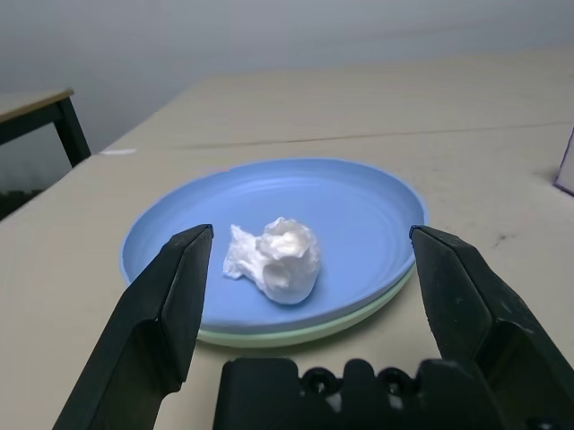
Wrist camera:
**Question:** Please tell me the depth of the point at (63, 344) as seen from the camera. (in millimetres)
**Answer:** 191 millimetres.

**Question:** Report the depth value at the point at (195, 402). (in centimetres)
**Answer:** 15.6 centimetres.

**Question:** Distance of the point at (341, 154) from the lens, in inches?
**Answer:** 15.6 inches.

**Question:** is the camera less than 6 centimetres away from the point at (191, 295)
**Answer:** No.

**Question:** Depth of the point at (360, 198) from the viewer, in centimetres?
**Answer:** 26.3 centimetres.

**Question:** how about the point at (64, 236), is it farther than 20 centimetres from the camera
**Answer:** Yes.

